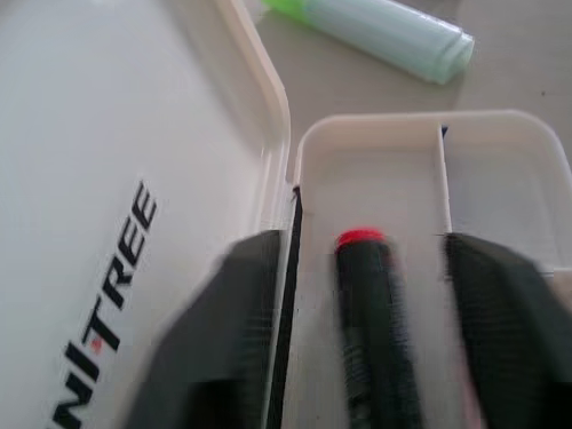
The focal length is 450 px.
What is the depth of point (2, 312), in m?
0.060
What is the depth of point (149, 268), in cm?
9.0
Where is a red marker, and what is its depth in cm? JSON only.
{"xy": [374, 333], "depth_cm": 11.0}
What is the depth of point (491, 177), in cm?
14.5
